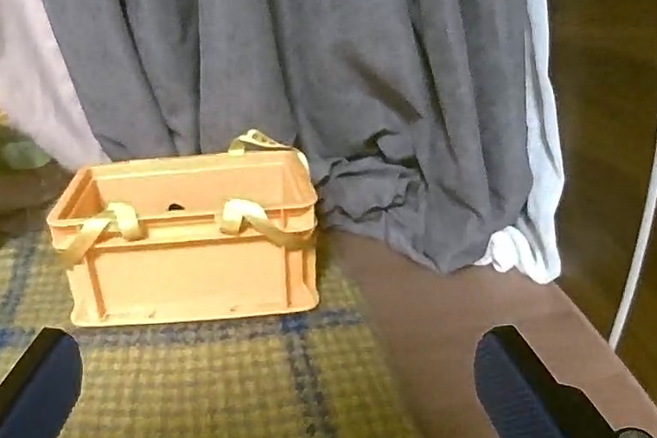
### Would the orange crate at pixel (188, 239) have to move leftward in the picture to reach its centre?
[A] yes [B] no
[B] no

### What sign is the orange crate at pixel (188, 239)'s horizontal offset from centre if rightward counts as positive, positive or negative?
[A] negative [B] positive
[A] negative

